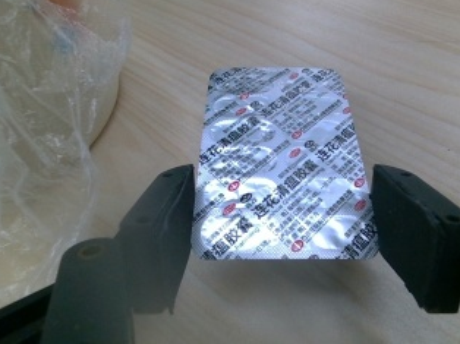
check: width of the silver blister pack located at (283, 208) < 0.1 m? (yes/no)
yes
